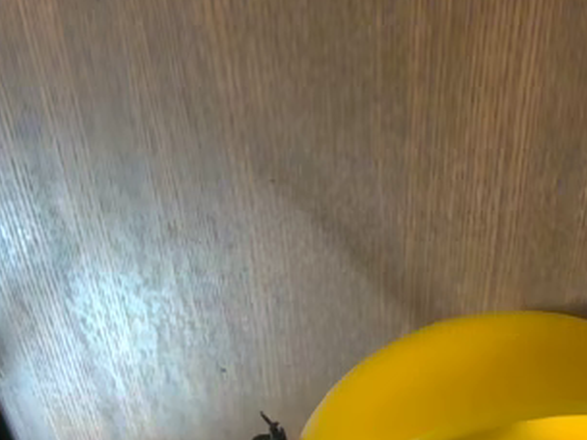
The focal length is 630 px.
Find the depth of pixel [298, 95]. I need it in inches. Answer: approx. 9.3 in
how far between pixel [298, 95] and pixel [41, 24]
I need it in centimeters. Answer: approx. 9.7 cm
